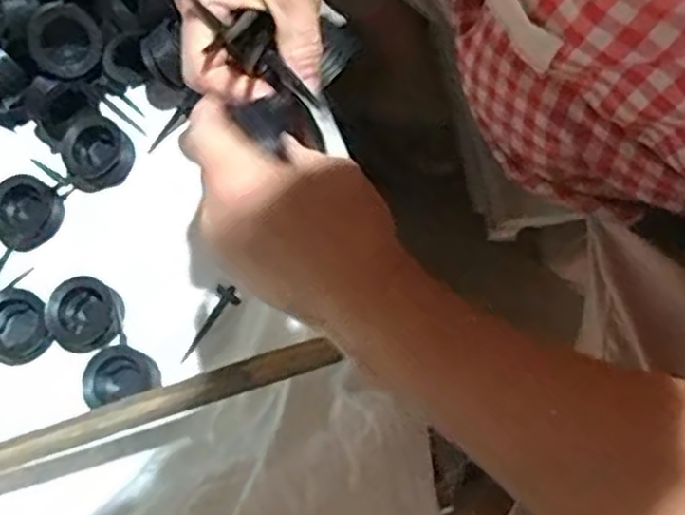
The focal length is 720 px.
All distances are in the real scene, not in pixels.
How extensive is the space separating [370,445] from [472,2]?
266 mm

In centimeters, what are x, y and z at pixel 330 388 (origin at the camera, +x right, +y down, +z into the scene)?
(-0.8, 8.3, 46.1)

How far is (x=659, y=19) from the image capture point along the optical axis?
22.9 centimetres

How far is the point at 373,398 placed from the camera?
17.29 inches

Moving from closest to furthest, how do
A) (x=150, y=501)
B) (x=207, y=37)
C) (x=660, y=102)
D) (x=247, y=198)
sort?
1. (x=660, y=102)
2. (x=247, y=198)
3. (x=207, y=37)
4. (x=150, y=501)

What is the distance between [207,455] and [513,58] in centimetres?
35.1

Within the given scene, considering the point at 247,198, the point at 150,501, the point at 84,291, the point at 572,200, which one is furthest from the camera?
the point at 84,291

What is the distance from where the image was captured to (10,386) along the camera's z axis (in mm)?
670

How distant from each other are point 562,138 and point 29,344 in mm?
484

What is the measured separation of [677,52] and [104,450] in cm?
51.0

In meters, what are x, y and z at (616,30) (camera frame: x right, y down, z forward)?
(0.092, -0.076, 0.242)

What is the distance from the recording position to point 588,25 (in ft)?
0.816

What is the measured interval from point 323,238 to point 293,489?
0.194 meters

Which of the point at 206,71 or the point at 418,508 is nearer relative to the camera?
the point at 206,71

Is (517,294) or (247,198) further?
(517,294)

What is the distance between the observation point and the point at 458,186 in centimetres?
72.4

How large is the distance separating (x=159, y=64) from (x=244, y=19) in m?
0.320

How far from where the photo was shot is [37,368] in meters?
0.667

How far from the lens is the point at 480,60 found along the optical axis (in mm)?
395

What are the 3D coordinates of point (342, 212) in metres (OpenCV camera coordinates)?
(0.000, -0.019, 0.302)

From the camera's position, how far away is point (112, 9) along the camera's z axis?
2.083 ft

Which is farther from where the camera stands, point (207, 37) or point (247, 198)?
point (207, 37)

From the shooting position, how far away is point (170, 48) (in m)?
0.627
